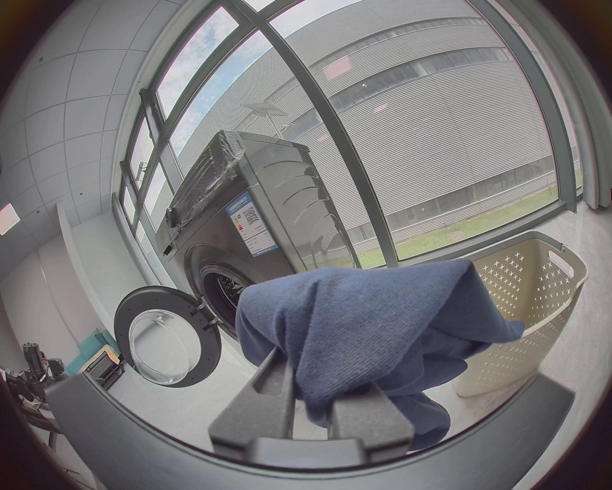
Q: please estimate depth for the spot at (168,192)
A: It's roughly 1530 millimeters from the lens.
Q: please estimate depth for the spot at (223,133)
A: It's roughly 236 millimeters from the lens.
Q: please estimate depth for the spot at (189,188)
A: It's roughly 308 millimeters from the lens.
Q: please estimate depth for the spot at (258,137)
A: It's roughly 308 millimeters from the lens.
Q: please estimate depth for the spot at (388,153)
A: It's roughly 774 millimeters from the lens.
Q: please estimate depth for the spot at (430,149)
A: It's roughly 678 millimeters from the lens.
